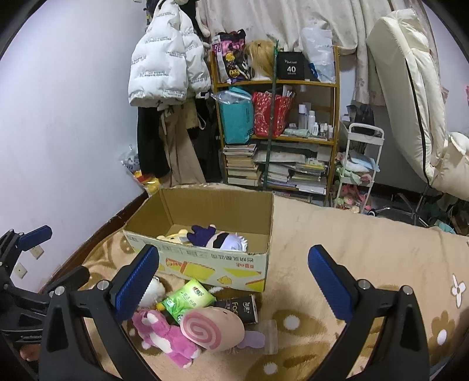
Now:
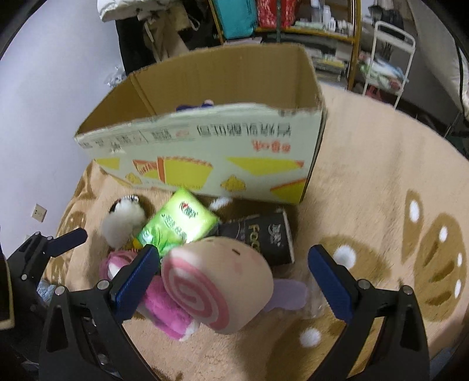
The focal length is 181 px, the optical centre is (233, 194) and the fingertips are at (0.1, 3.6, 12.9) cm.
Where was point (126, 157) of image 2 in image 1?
[162, 255]
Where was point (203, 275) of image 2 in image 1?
[210, 320]
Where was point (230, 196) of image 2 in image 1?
[222, 286]
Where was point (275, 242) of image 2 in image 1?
[246, 311]
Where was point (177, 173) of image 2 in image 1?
[193, 270]
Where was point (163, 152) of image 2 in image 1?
[189, 260]
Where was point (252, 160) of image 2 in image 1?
[236, 270]
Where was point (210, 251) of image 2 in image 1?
[212, 311]
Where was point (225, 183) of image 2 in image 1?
[220, 279]
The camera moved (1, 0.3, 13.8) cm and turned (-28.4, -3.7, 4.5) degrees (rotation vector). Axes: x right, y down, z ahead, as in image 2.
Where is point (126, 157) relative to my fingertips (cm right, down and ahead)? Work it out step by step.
In image 1: (162, 255)
Lens distortion: too large to triangulate
Estimated depth ≈ 15.1 cm
Right of the camera ≈ -10.4 cm
Down from the camera ≈ -3.6 cm
Offset = (right, down, depth) − fingertips = (-10.4, -3.6, 15.1) − (0.1, 3.6, 12.9) = (-10.5, -7.2, 2.2) cm
Between the fingers? no
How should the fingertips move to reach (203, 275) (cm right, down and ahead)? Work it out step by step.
In image 1: (210, 320)
Lens distortion: too large to triangulate
Estimated depth ≈ 9.8 cm
Right of the camera ≈ -1.8 cm
Down from the camera ≈ 4.7 cm
Offset = (right, down, depth) − fingertips = (-1.8, 4.7, 9.8) − (0.1, 3.6, 12.9) = (-1.9, 1.1, -3.1) cm
Between the fingers? maybe
